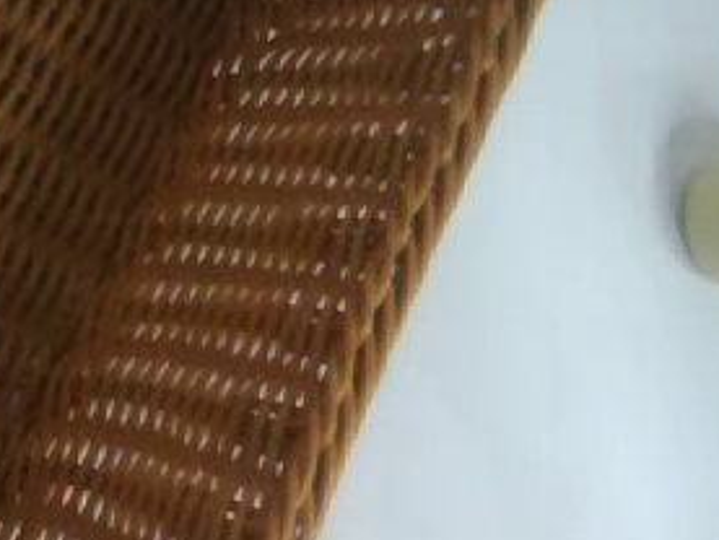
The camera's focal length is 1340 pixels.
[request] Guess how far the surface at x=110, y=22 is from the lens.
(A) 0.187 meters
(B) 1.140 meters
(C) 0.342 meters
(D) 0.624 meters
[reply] C
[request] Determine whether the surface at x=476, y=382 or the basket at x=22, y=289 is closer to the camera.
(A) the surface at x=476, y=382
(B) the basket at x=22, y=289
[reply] B
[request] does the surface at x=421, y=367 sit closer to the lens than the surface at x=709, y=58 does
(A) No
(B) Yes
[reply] B
